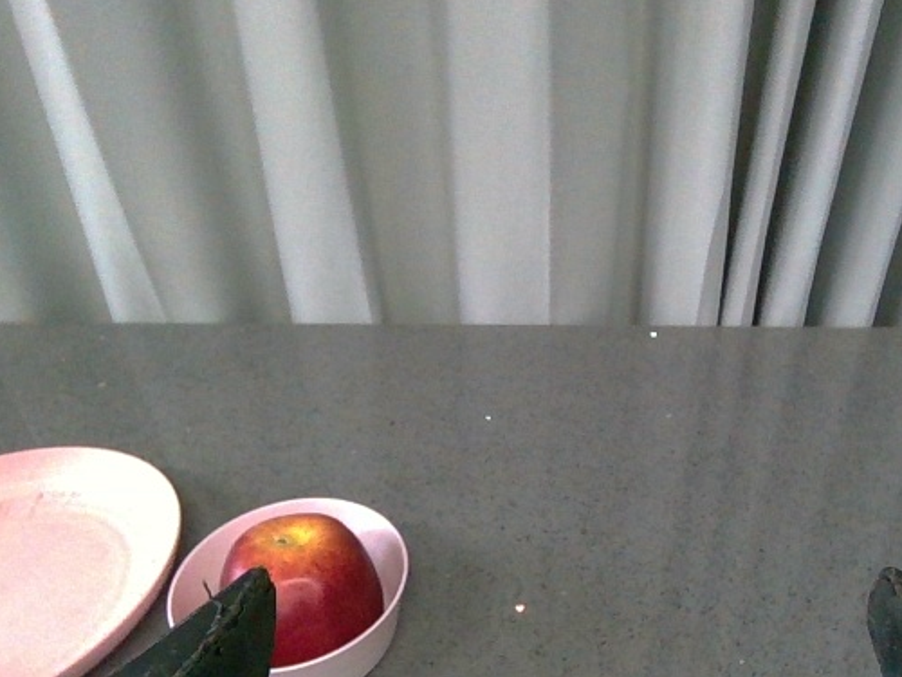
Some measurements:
(1) Tell the distance of the fingers tips to the plate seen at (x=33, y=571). No need to be exact. Say it as you would aloud.
Solution: Eighteen inches
(2) Tell the distance of the fingers tips to the bowl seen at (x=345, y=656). No need to be exact. Say it as you would aloud.
Solution: Ten inches
